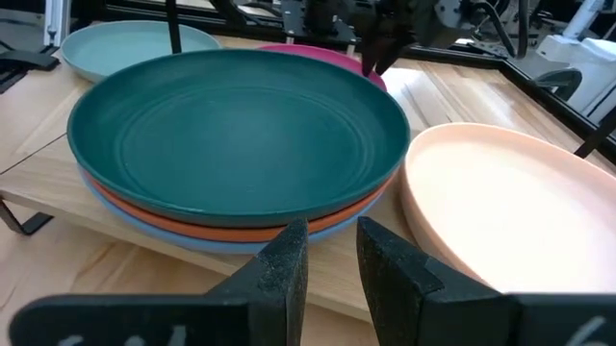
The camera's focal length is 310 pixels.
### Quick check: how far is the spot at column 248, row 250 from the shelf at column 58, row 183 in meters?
Just about 0.132 metres.

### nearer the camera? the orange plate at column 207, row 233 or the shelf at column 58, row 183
The nearer one is the orange plate.

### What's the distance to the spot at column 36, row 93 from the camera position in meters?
0.318 metres.

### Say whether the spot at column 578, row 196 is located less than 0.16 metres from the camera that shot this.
no

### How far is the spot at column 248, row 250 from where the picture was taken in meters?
Its depth is about 0.146 metres.

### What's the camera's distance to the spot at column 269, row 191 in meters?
Approximately 0.188 metres.

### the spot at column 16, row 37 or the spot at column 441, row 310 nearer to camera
The spot at column 441, row 310 is in front.

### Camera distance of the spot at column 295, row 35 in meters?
That's 0.504 metres.

